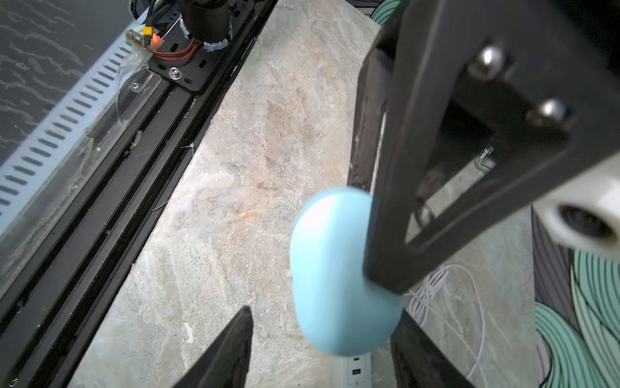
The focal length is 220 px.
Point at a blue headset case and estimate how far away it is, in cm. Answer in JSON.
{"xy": [335, 269], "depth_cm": 7.1}
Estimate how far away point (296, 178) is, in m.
0.344
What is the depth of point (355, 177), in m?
0.096
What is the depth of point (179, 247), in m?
0.269
